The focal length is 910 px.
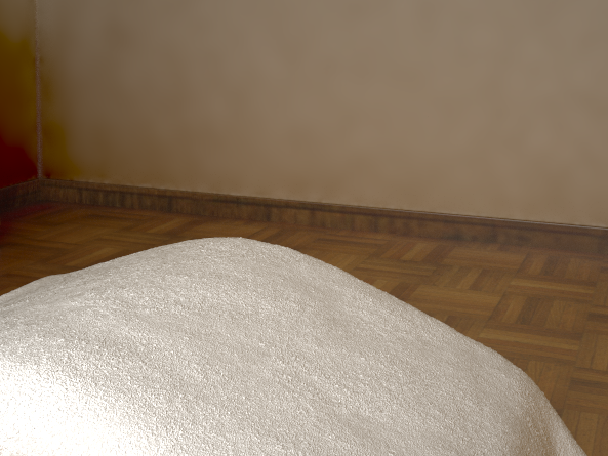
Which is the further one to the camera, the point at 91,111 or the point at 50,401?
the point at 91,111

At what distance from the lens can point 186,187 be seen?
3.93 m

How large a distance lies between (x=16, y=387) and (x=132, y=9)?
3.17 metres

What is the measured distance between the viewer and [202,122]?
383cm

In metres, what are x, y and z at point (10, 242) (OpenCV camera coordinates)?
(-1.10, 0.05, 3.44)

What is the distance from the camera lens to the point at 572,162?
10.8 feet

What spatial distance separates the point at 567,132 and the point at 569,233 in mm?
370

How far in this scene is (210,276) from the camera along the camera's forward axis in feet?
4.00

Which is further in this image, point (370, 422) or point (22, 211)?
point (22, 211)

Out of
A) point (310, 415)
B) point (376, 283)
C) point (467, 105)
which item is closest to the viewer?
point (310, 415)

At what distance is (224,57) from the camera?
3.73m

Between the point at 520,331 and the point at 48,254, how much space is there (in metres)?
1.68

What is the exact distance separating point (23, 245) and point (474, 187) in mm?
1704

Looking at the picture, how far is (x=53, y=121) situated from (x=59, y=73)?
225mm

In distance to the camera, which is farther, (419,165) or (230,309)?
(419,165)

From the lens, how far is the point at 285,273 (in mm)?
1293

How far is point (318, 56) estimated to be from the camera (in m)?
3.58

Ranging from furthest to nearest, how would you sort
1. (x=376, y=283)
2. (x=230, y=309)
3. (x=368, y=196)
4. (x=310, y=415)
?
(x=368, y=196) > (x=376, y=283) > (x=230, y=309) > (x=310, y=415)

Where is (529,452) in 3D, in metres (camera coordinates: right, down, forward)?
(0.28, 0.27, 1.16)

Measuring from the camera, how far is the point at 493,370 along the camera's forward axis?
4.11ft

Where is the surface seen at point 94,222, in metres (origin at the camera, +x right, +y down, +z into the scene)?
(-0.86, -0.02, 3.76)

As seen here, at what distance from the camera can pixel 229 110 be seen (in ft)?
12.4

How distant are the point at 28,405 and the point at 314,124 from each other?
111 inches
